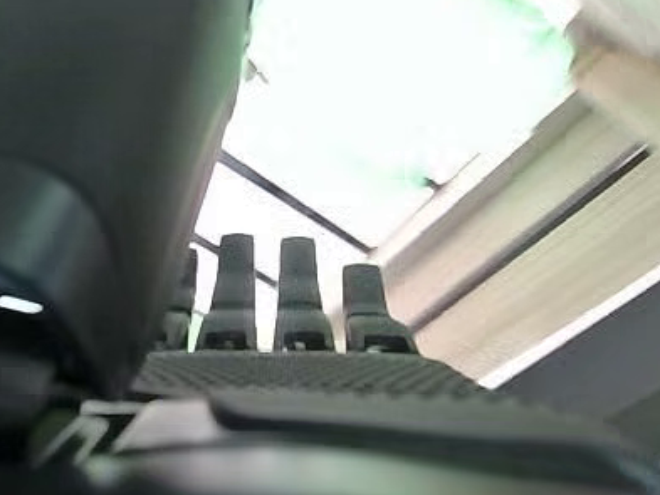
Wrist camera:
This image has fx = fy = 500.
What distance is the surface at column 398, row 133 from the camera at? Tell me briefly.
Looks like 13.8 in.
At what distance from the camera does the surface at column 395, row 277 appear? Tell me briefly.
16.3 in, roughly.
Measure the straight-line distance from the cabbage at column 398, row 74 to the surface at column 395, row 277. Tell me briefly.
Just about 6.3 in.
What's the camera depth reading for the surface at column 14, row 428? Tell me briefly.
Around 1.9 in.
